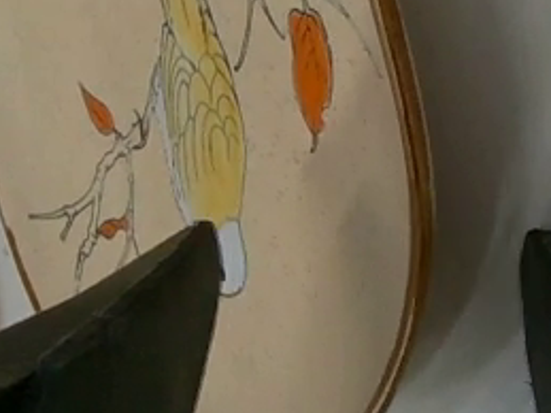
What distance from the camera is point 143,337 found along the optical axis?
110 millimetres

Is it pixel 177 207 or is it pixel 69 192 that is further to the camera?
pixel 69 192

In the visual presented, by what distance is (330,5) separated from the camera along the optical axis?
0.537 feet

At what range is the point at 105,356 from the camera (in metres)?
0.097

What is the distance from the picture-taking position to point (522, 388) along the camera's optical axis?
6.12 inches

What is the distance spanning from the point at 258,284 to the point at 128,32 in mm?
80

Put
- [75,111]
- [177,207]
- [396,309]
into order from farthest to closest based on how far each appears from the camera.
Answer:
[75,111], [177,207], [396,309]

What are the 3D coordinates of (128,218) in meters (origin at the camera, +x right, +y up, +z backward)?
(-0.042, -0.003, -0.252)

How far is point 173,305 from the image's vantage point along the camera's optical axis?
12.3cm

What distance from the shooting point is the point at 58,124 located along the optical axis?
0.272 m

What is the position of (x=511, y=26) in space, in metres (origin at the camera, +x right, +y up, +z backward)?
(0.041, 0.031, -0.140)

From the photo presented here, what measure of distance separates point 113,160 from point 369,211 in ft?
0.363

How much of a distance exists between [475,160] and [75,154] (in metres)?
0.152

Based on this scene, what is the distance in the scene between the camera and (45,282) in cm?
27.6

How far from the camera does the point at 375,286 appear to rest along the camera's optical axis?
16.6 cm

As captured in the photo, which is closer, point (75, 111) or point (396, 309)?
point (396, 309)

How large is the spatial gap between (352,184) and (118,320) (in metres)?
0.076

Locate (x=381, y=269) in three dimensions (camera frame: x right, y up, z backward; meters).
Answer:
(0.021, -0.012, -0.164)

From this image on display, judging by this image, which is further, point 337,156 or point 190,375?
point 337,156

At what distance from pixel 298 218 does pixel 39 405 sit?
0.110 m

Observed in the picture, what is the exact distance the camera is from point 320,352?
0.185 metres

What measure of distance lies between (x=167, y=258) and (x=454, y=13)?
69 mm

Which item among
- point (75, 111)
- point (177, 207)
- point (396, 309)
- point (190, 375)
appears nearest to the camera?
point (190, 375)
